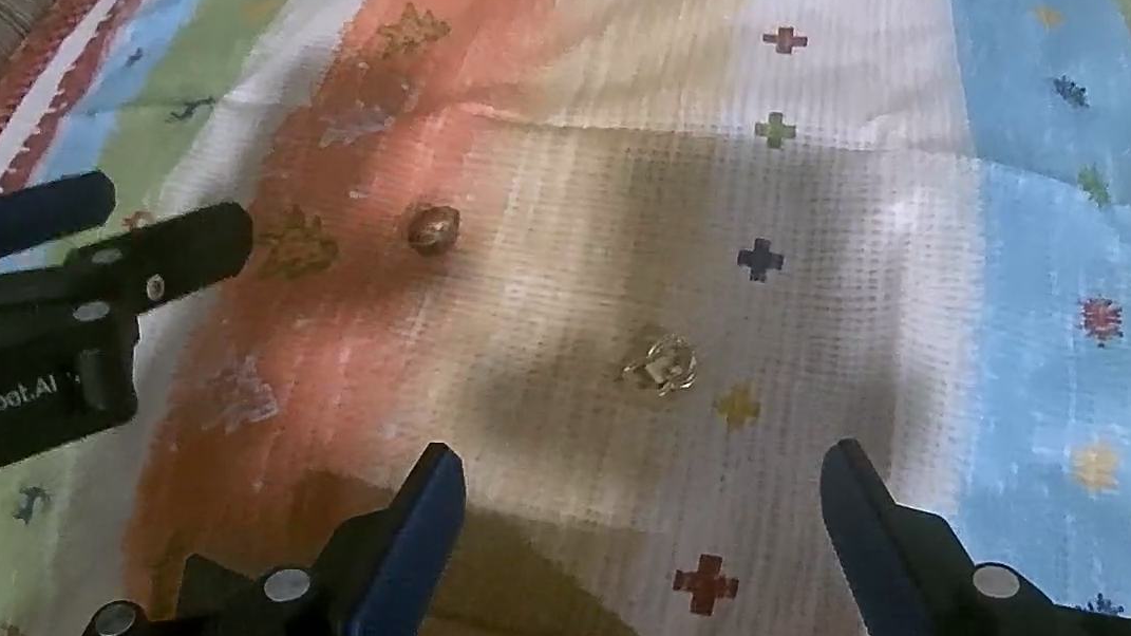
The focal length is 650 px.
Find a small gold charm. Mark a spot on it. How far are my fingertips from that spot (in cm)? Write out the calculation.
Where the fingertips would meet: at (658, 477), depth ≈ 12.9 cm
Small gold charm: at (663, 366), depth ≈ 21.7 cm
Ahead = object depth − fingertip depth = 21.7 − 12.9 = 8.8 cm
Right of the fingertips ≈ 0.2 cm
Down from the fingertips ≈ -1.4 cm
Straight-line distance = √(ahead² + right² + down²) = √(8.8² + 0.2² + (-1.4)²) = 8.9 cm
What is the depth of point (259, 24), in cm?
32.2
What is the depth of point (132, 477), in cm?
20.3
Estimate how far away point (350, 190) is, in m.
0.258
